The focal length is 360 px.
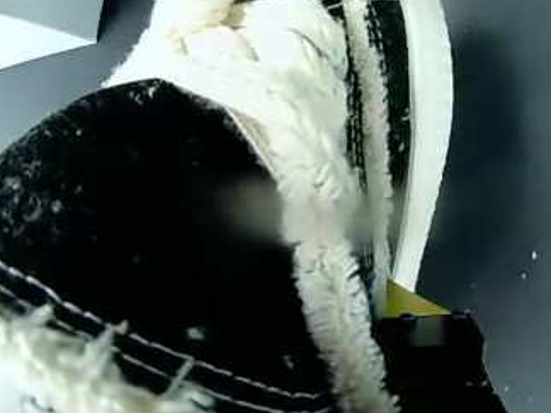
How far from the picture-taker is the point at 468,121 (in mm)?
165

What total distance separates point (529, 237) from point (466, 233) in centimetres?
3.9

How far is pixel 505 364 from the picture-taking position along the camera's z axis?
18.0 cm

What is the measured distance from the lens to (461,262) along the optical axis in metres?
0.18

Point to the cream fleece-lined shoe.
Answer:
(286,121)

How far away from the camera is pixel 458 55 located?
160 mm

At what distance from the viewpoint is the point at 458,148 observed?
0.556ft

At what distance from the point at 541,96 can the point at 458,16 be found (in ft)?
0.21

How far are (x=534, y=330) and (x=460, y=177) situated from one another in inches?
4.46

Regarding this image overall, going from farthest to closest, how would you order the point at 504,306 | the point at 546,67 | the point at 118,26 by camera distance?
the point at 118,26
the point at 504,306
the point at 546,67

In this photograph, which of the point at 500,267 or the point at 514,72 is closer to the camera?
the point at 514,72

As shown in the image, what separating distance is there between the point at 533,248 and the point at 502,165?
54mm

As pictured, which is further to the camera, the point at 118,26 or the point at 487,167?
the point at 118,26

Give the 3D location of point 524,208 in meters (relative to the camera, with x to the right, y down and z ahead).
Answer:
(0.134, 0.005, 0.163)

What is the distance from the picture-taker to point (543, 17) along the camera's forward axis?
0.14 meters

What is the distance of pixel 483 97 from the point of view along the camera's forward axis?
0.524 feet

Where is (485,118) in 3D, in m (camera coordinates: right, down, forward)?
(0.109, -0.045, 0.162)

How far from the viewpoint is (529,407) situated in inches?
7.09
